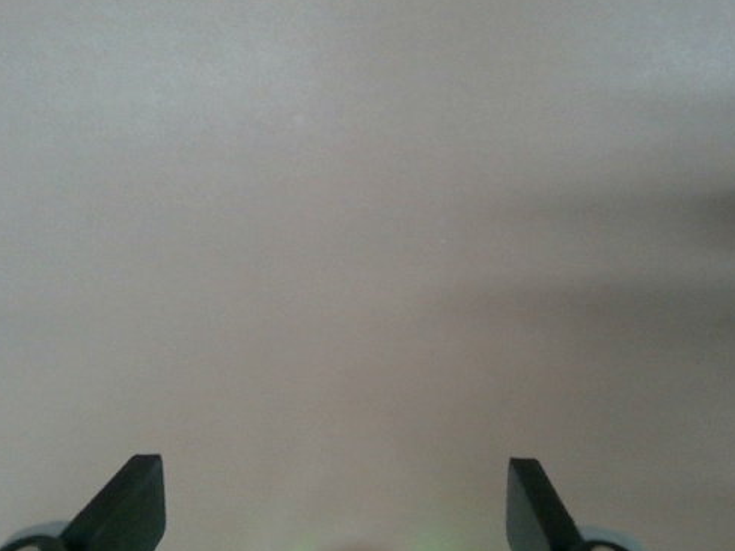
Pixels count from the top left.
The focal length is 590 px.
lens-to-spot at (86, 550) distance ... 0.115m
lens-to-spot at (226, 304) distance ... 0.636m
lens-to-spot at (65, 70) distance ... 0.585m
